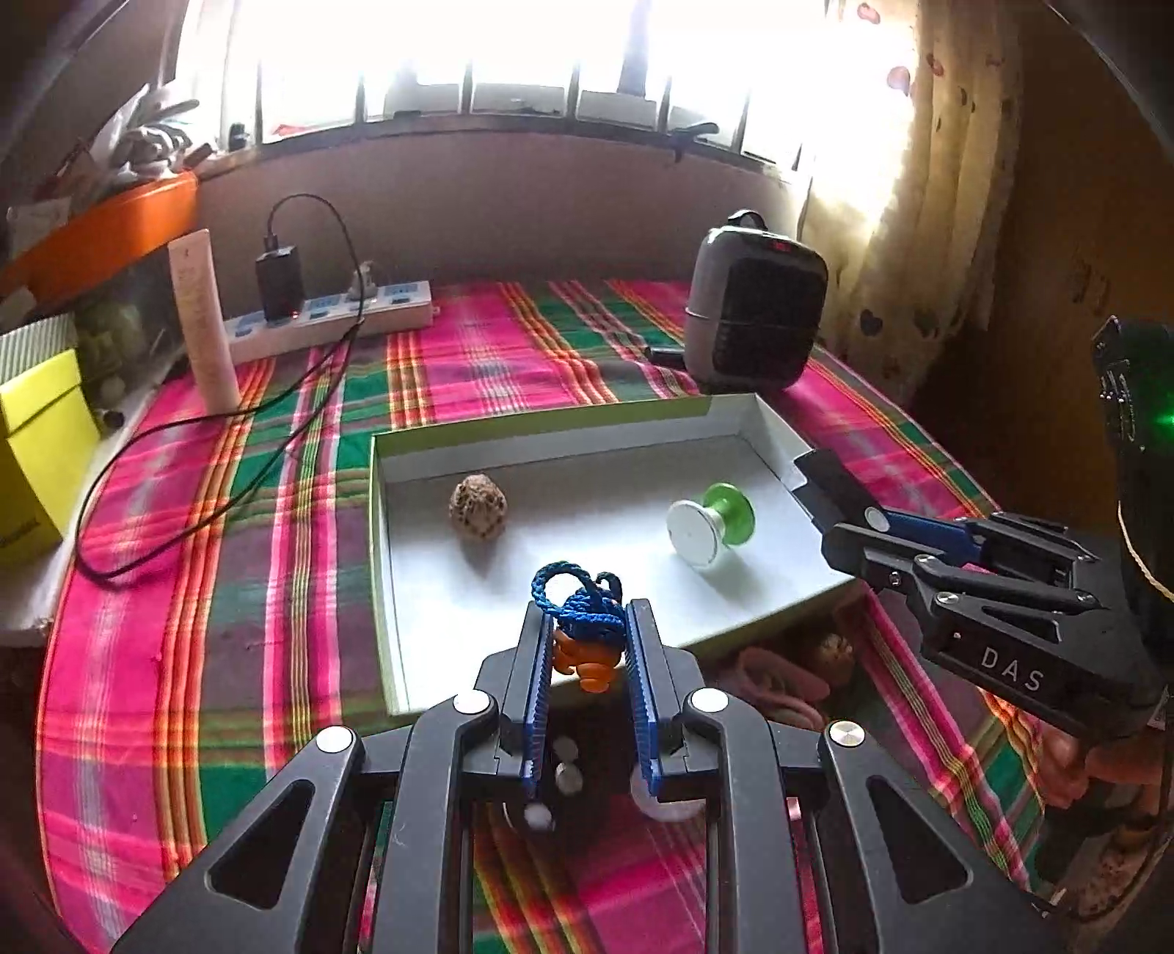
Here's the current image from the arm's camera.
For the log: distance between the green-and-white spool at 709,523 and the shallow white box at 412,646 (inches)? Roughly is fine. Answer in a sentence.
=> The vector from the green-and-white spool at 709,523 to the shallow white box at 412,646 has a length of 5 inches.
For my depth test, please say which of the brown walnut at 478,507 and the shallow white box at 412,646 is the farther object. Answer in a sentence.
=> Between the brown walnut at 478,507 and the shallow white box at 412,646, the one lying at greater depth is the brown walnut.
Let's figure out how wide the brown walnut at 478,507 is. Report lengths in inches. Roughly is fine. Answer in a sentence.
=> The span of the brown walnut at 478,507 from edge to edge is 1 inch.
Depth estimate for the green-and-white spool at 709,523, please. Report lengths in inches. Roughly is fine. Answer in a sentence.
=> The distance between the lens and the green-and-white spool at 709,523 is 8 inches.
